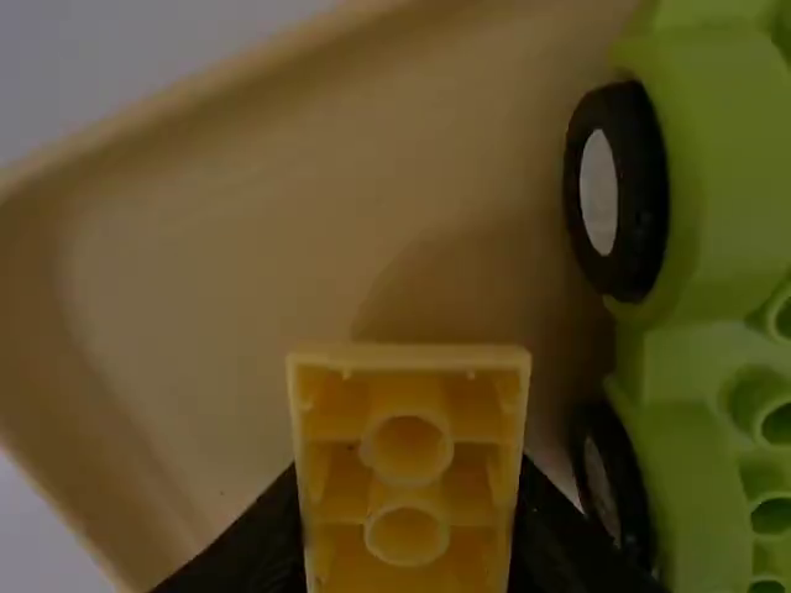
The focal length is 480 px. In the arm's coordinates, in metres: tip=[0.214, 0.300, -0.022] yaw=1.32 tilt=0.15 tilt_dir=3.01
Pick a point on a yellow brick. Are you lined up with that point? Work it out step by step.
Yellow brick: pixel (408, 475)
Spot straight below the gripper: (408, 476)
Offset right in the image ≈ 0.000 m
Offset up in the image ≈ 0.016 m
Image right, in the arm's axes = (cos(yaw), sin(yaw)) = (cos(1.32), sin(1.32)) = (0.248, 0.969)
Image up, in the arm's axes = (-sin(yaw), cos(yaw)) = (-0.969, 0.248)
Move = offset right × image right + offset up × image up = 0.000 × (0.248, 0.969) + 0.016 × (-0.969, 0.248) = (-0.016, 0.004) m
Target = tip + move = (0.214, 0.300) + (-0.016, 0.004) = (0.198, 0.304) m
Distance to move = √((-0.016)² + 0.004²) = 0.016 m
Lined up (within 0.02 m)? 0.016 < 0.02, so yes
